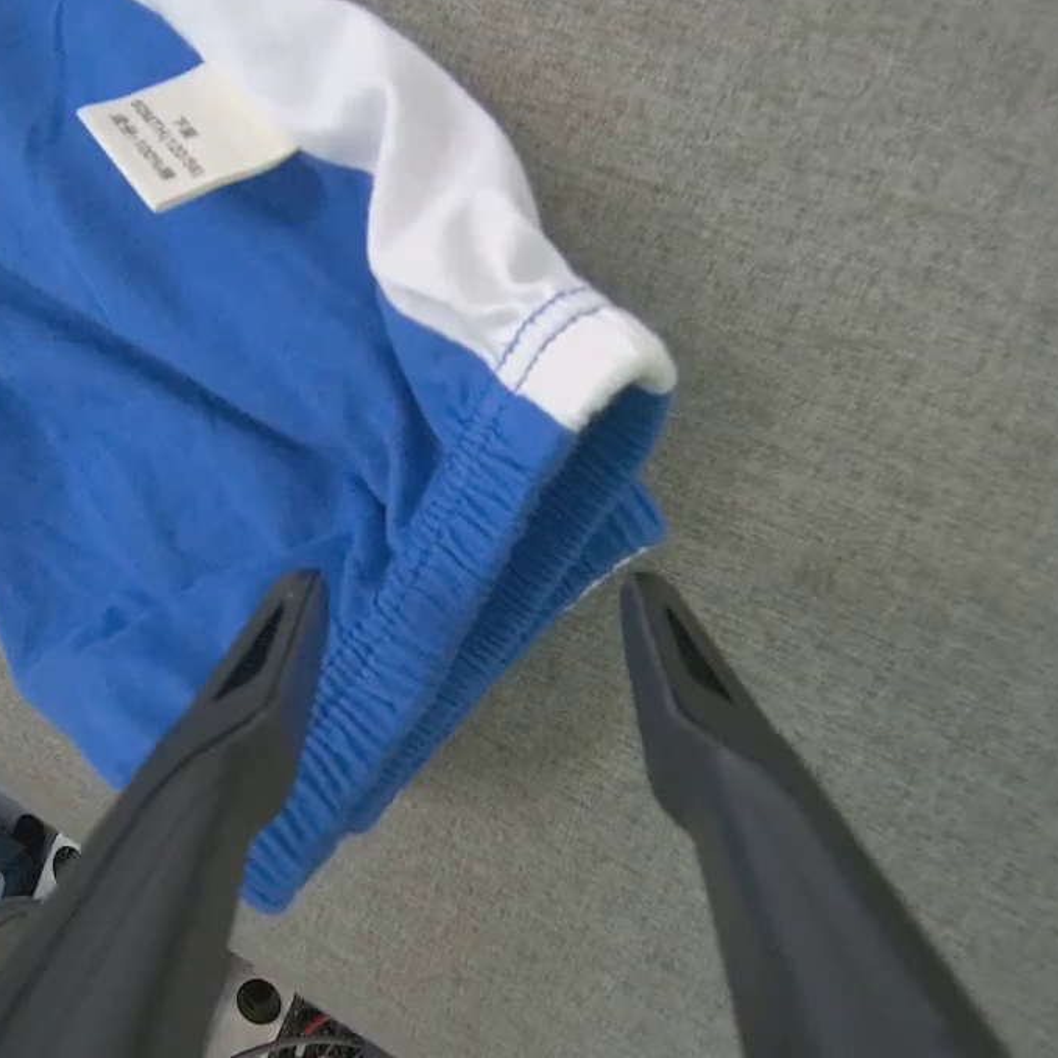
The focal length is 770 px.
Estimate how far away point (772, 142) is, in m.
0.14
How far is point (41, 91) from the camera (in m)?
0.15
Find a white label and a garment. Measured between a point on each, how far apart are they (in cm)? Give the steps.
White label: at (186, 133), depth ≈ 12.7 cm
Garment: at (262, 382), depth ≈ 13.8 cm
Difference in the image plane ≈ 4.2 cm
Depth difference = 13.8 - 12.7 = 1.1 cm
Straight-line distance = √(difference in the image plane² + depth difference²) = √(4.2² + 1.1²) = 4.3 cm
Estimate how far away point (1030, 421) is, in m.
0.13
